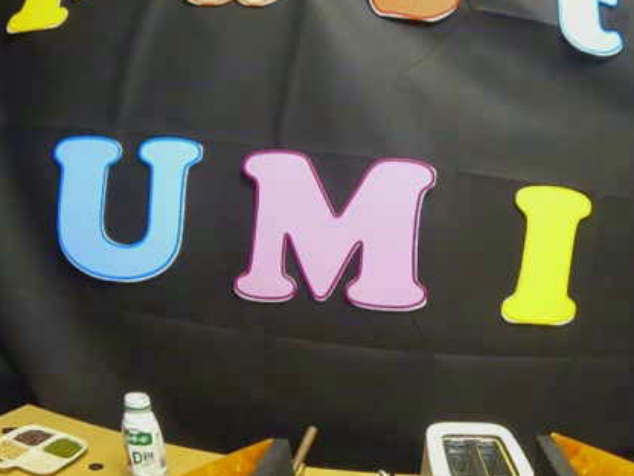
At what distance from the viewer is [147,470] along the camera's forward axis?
62.7 cm

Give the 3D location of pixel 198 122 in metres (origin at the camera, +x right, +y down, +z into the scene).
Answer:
(-0.252, -0.265, 0.977)

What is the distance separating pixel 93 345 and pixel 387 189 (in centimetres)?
73.2

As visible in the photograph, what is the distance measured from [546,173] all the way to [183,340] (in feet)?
2.751

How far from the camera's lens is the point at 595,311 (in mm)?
890

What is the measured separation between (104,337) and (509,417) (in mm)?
874

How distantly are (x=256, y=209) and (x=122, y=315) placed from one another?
38.5 cm

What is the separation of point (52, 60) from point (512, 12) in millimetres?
1045

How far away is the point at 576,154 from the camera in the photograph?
35.53 inches

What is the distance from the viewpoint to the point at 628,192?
2.918 ft

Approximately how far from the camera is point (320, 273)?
3.099 ft

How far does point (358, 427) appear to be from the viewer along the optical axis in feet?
3.034

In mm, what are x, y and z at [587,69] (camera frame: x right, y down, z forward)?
(584, -430, 906)

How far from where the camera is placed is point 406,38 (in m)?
0.948

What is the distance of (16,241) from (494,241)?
1.012 meters

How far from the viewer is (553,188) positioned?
35.66 inches

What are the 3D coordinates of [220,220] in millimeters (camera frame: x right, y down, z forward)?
(-195, -38, 969)

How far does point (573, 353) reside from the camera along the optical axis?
891 mm
